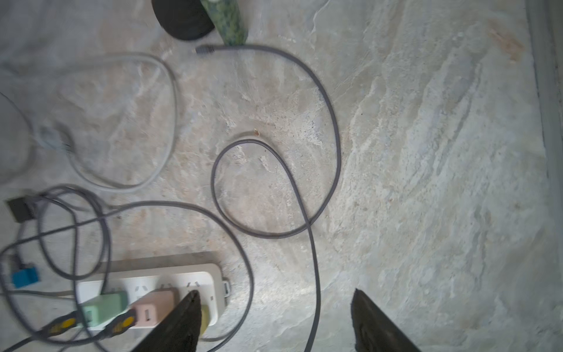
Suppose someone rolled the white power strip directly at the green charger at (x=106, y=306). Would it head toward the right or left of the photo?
Left.
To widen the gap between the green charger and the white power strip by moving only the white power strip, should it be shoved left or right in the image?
Right.
